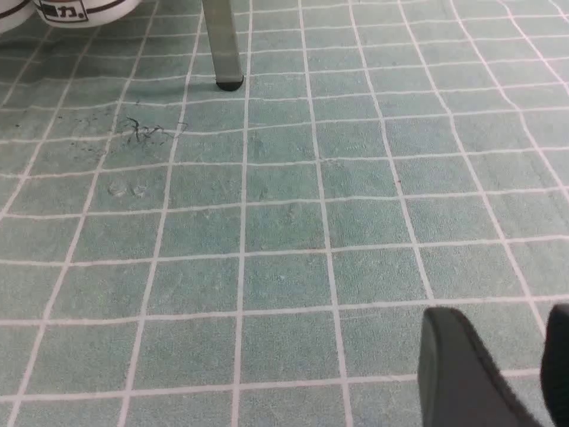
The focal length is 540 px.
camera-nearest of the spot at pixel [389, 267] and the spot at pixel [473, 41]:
The spot at pixel [389, 267]
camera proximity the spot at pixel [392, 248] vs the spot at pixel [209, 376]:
The spot at pixel [209, 376]
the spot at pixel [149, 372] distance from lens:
24.5 centimeters
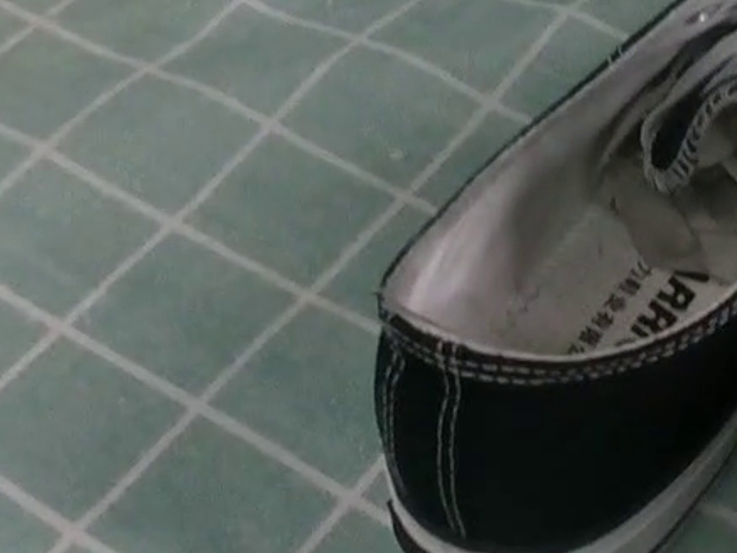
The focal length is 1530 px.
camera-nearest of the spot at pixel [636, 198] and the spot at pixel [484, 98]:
The spot at pixel [636, 198]
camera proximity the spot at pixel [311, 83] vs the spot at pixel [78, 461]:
The spot at pixel [78, 461]
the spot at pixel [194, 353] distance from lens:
39.4 centimeters
